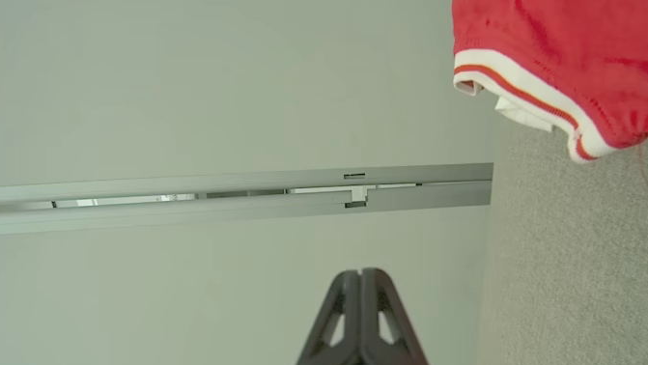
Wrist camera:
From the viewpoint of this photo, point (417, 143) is 46 centimetres away.
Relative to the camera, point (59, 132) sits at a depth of 45 centimetres.
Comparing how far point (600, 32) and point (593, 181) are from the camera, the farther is point (593, 181).
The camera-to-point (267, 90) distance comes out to 45 centimetres.
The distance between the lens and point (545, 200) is 24 centimetres.
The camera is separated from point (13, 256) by 48 centimetres.
